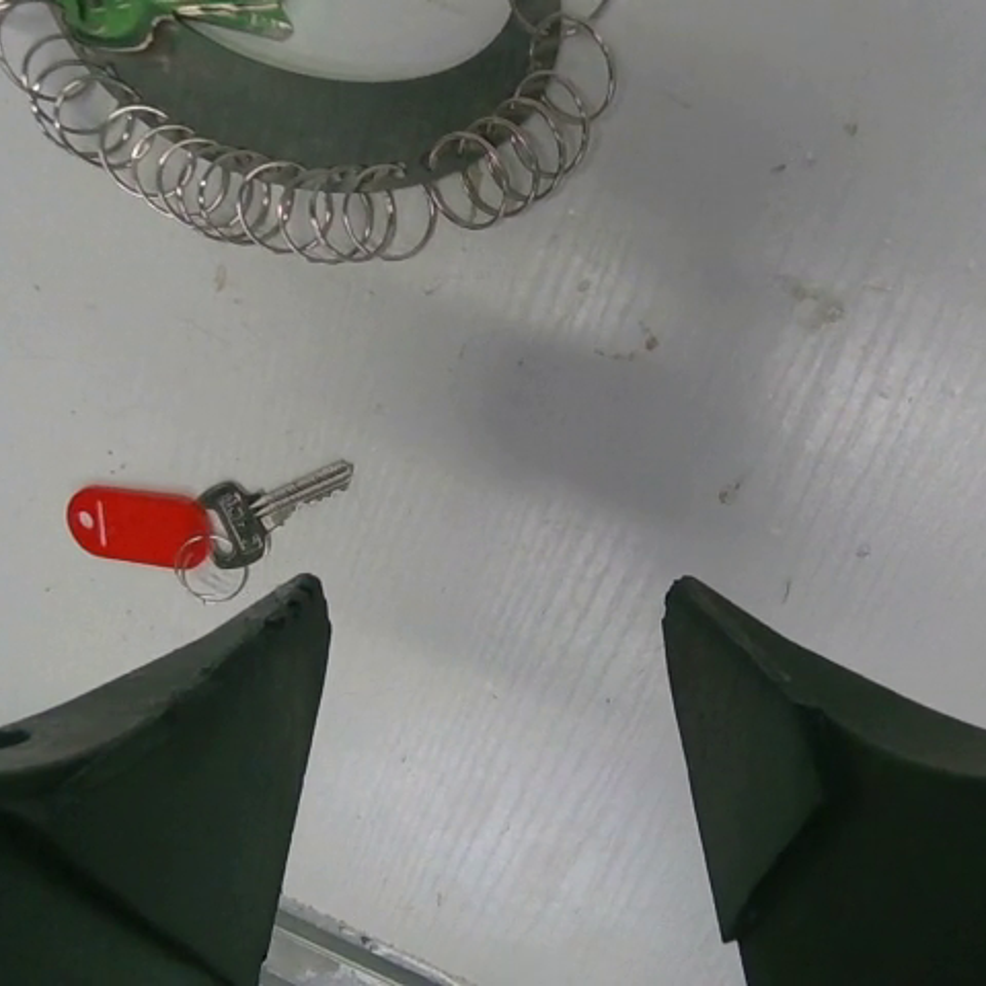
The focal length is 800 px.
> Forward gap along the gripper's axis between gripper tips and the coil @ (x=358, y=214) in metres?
0.102 m
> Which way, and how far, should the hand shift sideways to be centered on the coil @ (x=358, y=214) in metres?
0.036 m left
